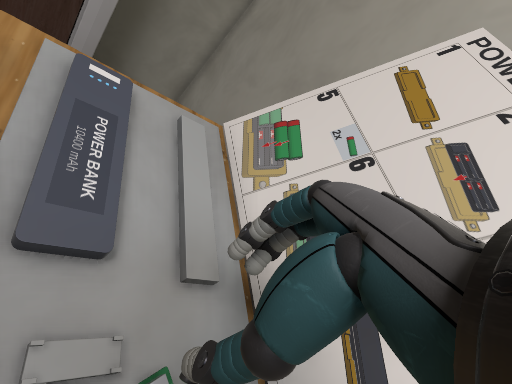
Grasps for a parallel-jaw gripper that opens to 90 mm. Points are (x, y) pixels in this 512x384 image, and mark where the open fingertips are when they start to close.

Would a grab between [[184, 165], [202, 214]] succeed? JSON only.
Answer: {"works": false, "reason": "too_narrow"}

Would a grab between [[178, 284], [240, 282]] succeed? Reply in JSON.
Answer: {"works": false, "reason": "off_balance"}

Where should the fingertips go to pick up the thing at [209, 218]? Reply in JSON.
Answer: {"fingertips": [[166, 180], [216, 197]]}

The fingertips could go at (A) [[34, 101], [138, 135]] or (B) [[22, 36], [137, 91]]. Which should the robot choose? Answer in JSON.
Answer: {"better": "A", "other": "off_balance"}

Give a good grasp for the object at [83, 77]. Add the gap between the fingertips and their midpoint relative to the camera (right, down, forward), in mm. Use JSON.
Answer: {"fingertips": [[27, 121], [135, 159]], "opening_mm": 69, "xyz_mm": [-120, -35, 200]}

